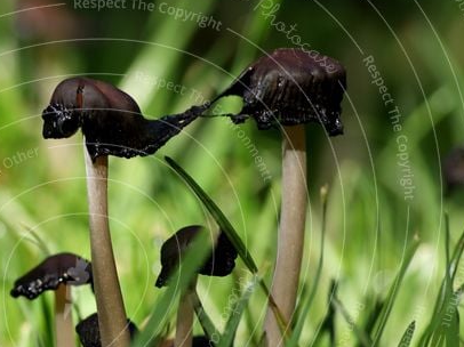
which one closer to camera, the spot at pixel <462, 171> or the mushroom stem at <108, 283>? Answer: the mushroom stem at <108, 283>
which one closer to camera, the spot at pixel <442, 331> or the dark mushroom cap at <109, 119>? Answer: the dark mushroom cap at <109, 119>
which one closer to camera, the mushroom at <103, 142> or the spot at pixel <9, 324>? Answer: the mushroom at <103, 142>
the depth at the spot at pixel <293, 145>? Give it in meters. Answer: 0.371 m
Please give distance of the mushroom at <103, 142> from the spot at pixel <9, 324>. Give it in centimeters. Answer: 18.4 cm
